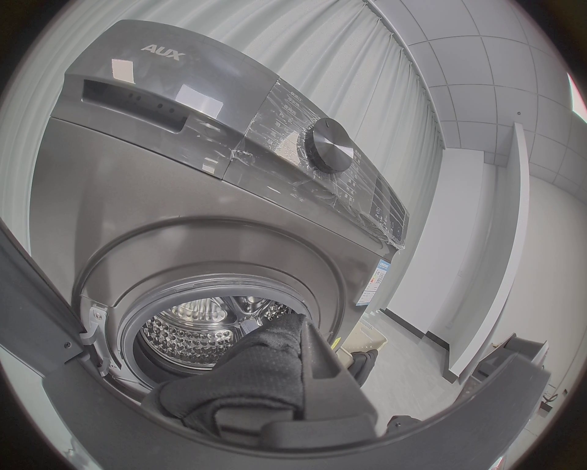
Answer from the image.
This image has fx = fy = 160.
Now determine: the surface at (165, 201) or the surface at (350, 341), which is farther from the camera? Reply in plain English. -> Comparing the surface at (165, 201) with the surface at (350, 341), the object at greater depth is the surface at (350, 341).
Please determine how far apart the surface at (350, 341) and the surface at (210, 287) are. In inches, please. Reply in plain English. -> The straight-line distance between the surface at (350, 341) and the surface at (210, 287) is 38.9 inches.
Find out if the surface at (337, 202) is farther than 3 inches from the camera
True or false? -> True.
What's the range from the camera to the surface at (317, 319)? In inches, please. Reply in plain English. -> The z-distance from the camera to the surface at (317, 319) is 10.6 inches.
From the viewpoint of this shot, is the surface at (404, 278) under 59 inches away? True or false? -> False.
